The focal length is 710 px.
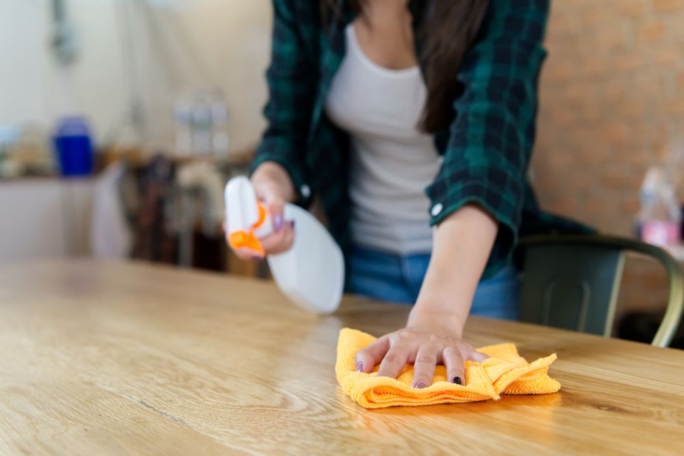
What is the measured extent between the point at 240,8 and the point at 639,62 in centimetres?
235

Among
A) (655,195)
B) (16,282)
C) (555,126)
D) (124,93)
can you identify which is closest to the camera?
(16,282)

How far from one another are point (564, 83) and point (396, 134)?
2.46 m

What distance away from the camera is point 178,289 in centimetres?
132

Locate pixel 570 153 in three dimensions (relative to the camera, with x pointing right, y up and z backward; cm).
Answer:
(108, 35, -336)

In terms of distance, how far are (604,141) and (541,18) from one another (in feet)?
7.94

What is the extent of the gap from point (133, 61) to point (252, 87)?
1.14m

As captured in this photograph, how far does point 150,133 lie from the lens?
4.87 m

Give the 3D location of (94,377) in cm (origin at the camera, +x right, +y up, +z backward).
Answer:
(-26, -16, -74)

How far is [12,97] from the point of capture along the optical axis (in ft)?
14.7

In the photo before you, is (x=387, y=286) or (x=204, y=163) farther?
(x=204, y=163)

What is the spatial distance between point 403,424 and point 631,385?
0.23m

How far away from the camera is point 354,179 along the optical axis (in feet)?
4.21

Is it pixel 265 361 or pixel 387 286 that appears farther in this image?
pixel 387 286

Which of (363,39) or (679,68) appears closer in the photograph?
(363,39)

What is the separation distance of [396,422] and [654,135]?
2.85 m

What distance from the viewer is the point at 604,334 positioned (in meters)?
1.06

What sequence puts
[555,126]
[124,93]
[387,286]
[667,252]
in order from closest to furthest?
[667,252], [387,286], [555,126], [124,93]

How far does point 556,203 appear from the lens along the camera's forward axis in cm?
347

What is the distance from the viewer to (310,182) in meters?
1.22

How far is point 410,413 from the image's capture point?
0.58 metres

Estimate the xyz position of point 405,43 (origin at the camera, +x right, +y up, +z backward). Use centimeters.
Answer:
(10, 29, -110)

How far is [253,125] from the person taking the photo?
4.20 metres
